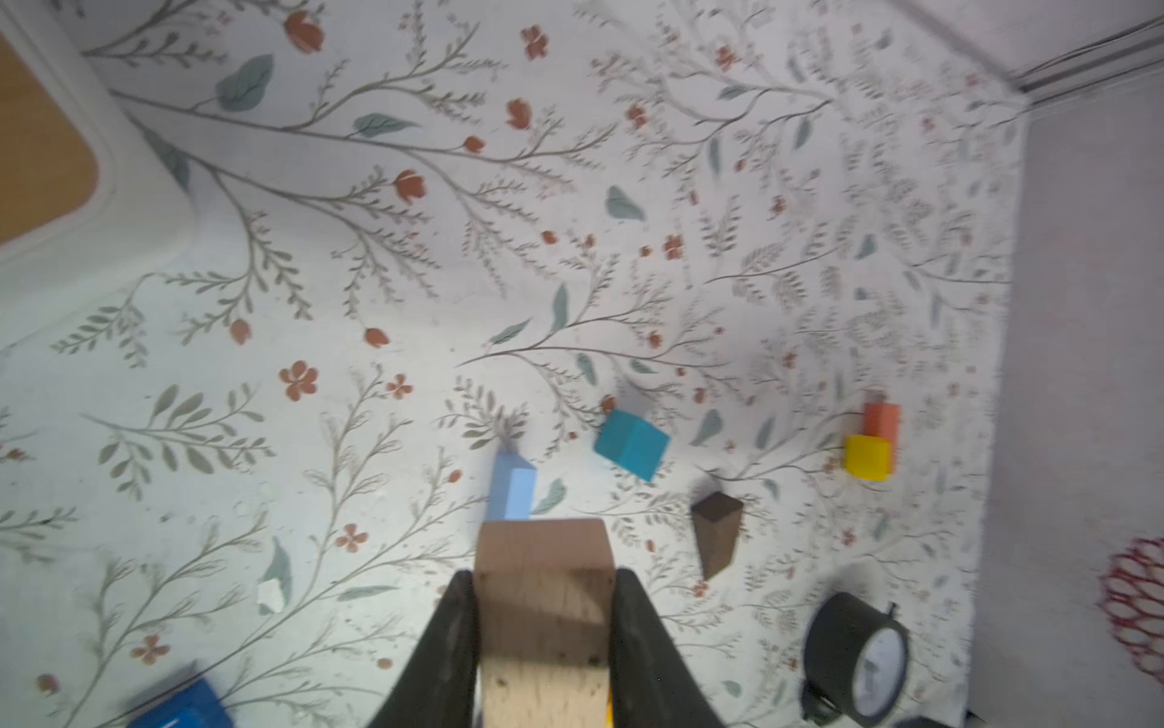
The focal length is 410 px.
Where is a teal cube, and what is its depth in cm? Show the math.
Pixel: (632, 443)
Opposite edges: (602, 429), (661, 459)
Apparent span = √((661 − 602)² + (459 − 429)²) = 66 px
True span ≈ 3.9 cm
Distance = focal length × true span ÷ apparent span = 410 × 3.9 ÷ 66 = 24.2 cm
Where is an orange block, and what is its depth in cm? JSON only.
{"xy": [883, 415], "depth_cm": 36.5}
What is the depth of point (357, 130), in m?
0.200
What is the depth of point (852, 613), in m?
0.352
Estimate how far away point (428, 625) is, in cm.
7.6
